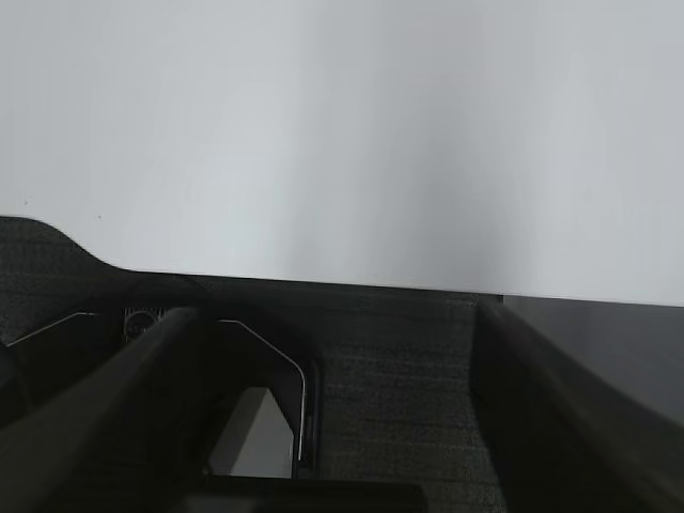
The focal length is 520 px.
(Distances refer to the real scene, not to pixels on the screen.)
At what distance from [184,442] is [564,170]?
23.9 cm

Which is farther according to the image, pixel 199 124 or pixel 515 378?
pixel 199 124

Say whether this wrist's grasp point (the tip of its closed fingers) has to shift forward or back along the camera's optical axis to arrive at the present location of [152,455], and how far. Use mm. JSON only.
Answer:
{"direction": "back", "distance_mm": 29}

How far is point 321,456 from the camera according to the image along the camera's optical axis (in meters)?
0.96

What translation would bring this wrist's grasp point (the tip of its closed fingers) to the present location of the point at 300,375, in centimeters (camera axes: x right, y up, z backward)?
(-7.0, -20.3, -74.2)

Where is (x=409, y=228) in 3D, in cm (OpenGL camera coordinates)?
(3.5, 0.4, -27.7)

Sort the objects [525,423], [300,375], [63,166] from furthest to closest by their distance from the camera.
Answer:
[300,375] > [63,166] > [525,423]

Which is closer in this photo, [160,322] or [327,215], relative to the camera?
[160,322]

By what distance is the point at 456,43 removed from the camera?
0.28m

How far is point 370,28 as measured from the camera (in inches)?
10.88

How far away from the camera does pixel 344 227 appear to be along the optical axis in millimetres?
277

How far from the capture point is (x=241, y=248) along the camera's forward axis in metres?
0.28

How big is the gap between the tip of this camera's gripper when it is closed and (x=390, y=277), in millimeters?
159

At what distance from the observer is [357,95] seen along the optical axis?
276 mm

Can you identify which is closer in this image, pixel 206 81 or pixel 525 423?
pixel 525 423

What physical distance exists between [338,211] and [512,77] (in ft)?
0.38

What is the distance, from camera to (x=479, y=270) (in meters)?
0.28

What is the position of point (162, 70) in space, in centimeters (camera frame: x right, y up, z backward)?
(-9.4, 8.7, -27.5)

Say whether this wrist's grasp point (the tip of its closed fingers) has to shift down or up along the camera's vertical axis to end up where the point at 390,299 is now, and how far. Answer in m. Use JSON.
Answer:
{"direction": "down", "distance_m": 0.092}

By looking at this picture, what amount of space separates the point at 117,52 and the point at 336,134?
0.12 meters

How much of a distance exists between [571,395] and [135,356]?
0.07 m

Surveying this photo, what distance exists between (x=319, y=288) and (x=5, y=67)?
0.73 metres

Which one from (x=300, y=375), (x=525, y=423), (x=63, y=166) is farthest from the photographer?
(x=300, y=375)

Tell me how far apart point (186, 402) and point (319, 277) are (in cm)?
17.0

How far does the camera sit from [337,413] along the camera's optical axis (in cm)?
95.8

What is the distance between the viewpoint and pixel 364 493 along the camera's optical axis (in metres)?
0.26

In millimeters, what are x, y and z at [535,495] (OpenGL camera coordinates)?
(32, -44, -89)
